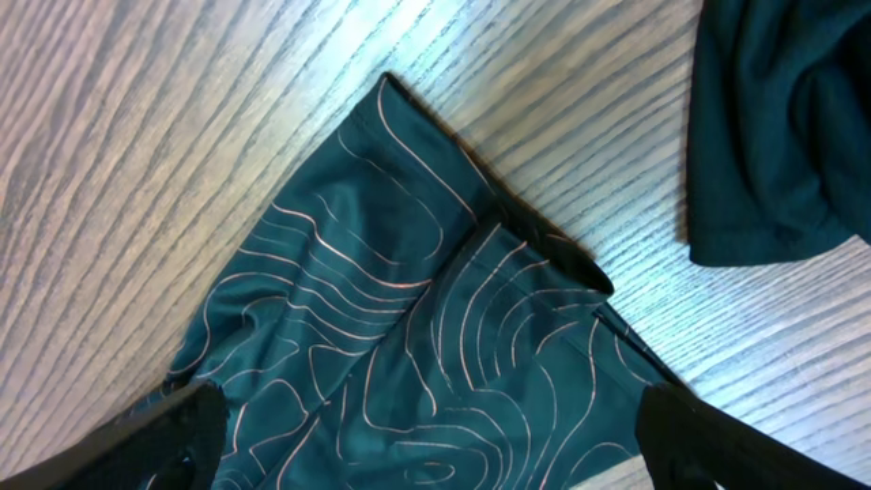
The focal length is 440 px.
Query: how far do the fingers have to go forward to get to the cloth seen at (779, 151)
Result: Close to 0.08 meters.
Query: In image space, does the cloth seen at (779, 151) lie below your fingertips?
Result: No.
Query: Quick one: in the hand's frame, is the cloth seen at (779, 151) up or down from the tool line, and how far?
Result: You'd move 0.04 meters up.
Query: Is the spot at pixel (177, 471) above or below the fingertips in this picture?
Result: In the picture, the spot at pixel (177, 471) is below the fingertips.
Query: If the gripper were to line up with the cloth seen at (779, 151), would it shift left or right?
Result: Right, that's it.
